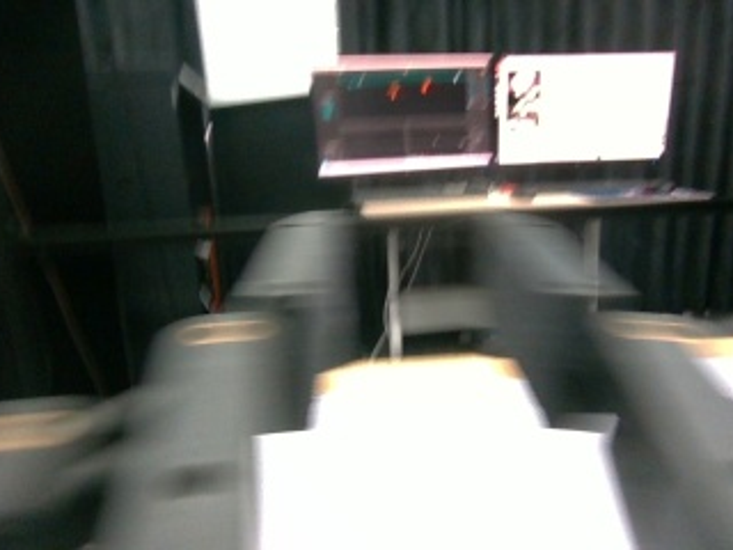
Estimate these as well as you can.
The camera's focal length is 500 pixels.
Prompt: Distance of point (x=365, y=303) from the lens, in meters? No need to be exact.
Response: About 2.10 m.

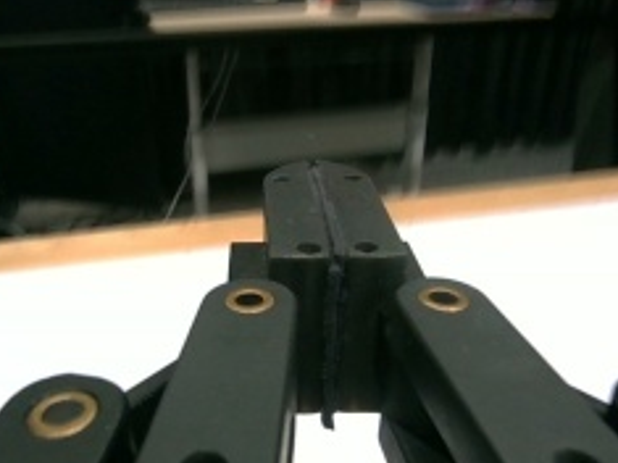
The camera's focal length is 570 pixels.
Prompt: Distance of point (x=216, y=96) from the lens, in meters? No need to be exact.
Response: About 2.31 m.

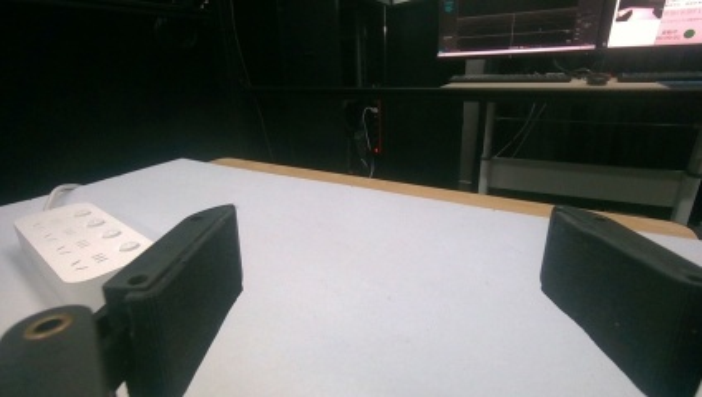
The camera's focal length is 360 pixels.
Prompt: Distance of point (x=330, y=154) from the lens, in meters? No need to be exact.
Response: About 1.84 m.

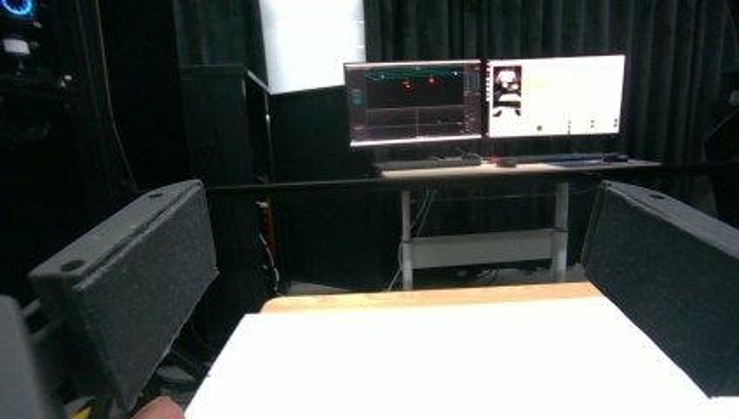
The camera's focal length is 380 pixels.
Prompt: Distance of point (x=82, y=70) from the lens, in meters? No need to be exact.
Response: About 1.12 m.

